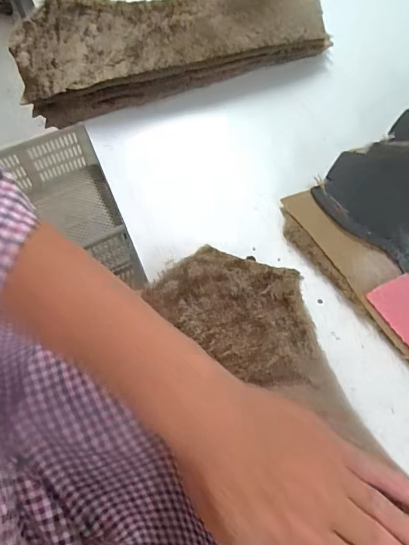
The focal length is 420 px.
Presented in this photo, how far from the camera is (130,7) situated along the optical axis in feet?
1.438

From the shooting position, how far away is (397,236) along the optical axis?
0.338 meters

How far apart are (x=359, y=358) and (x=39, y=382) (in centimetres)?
27.7

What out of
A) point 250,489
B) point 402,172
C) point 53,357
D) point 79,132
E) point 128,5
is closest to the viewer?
point 250,489

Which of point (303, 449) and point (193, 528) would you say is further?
point (193, 528)

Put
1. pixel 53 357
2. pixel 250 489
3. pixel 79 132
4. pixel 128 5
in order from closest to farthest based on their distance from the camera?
pixel 250 489, pixel 53 357, pixel 128 5, pixel 79 132

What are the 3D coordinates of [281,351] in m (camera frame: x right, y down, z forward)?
(0.056, 0.055, 0.315)

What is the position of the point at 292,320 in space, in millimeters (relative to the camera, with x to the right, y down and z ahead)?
(65, 34, 319)

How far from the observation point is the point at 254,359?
0.315 m

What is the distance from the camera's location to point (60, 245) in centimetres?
29.2

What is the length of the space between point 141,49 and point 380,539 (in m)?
0.454

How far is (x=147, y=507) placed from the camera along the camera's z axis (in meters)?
0.426

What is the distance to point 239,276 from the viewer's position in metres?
0.329

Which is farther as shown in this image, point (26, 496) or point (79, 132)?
point (79, 132)

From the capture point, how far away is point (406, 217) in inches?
13.26

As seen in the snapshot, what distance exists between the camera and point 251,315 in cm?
32.3

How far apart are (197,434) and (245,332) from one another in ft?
0.297

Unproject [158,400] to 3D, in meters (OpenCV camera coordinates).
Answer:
(-0.029, 0.076, 0.262)

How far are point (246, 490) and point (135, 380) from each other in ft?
0.287

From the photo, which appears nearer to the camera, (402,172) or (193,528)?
(402,172)

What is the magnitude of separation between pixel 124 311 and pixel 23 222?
93 mm

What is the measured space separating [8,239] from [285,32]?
36.9 centimetres

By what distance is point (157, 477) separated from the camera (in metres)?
0.415
